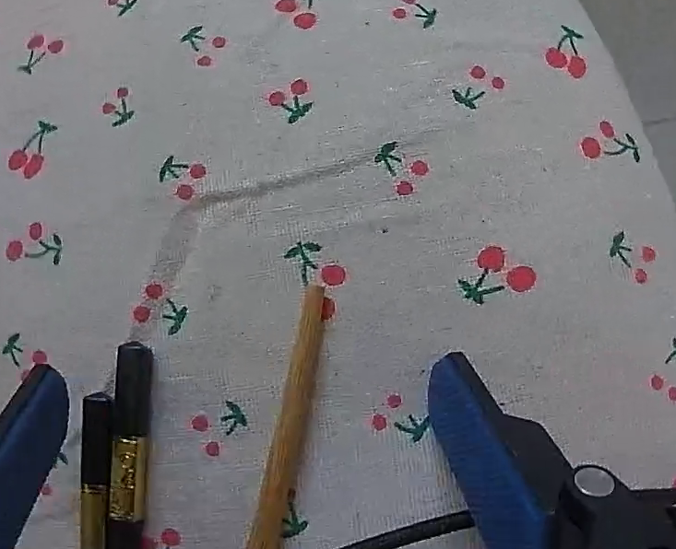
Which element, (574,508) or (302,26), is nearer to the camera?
(574,508)

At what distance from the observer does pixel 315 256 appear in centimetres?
12.8

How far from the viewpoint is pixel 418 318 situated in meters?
0.124

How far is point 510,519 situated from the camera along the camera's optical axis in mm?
80

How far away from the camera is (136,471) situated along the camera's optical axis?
11.4cm

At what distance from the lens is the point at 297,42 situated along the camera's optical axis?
141 mm

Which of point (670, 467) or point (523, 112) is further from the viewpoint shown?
point (523, 112)

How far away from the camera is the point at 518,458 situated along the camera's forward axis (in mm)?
86

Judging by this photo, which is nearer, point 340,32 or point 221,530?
point 221,530

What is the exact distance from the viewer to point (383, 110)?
0.135 meters

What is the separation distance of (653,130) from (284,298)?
41.3 centimetres

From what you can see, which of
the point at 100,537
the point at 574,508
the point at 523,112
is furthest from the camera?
the point at 523,112

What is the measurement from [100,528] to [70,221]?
0.250ft

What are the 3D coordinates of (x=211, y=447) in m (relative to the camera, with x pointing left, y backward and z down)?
(0.027, -0.119, 0.038)

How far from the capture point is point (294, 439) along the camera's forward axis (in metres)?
0.118

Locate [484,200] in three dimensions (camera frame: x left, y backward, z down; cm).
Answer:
(-3.4, -12.9, -1.7)

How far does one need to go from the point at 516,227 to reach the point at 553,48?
5.3cm

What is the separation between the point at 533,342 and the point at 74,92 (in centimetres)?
13.6

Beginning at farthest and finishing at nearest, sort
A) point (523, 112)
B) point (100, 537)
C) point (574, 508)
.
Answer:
1. point (523, 112)
2. point (100, 537)
3. point (574, 508)

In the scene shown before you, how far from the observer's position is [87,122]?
13.8 centimetres

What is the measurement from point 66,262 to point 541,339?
11.4cm

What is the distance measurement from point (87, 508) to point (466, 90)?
13.5cm

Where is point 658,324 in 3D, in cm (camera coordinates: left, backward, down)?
(-7.7, -12.0, 1.3)
